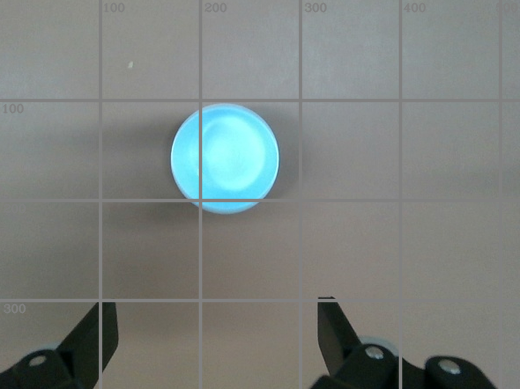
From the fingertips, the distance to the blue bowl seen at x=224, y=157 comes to 10.8 in.
